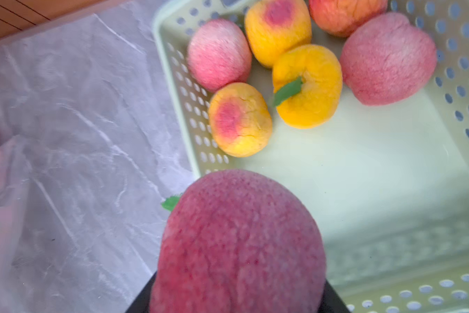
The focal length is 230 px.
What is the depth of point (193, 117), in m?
0.209
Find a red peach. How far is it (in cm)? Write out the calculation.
Position in the image: (388, 55)
Edge pixels: (361, 26), (413, 93)
Span in the image = √((413 - 361)² + (93 - 26)²) = 85 px
True span ≈ 6.3 cm
Distance from the camera = focal length × true span / span in the image = 230 × 6.3 / 85 = 17.0 cm
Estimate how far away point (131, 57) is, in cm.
32.5
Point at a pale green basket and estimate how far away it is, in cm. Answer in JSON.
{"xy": [437, 183], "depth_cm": 20.1}
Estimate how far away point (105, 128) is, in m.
0.324
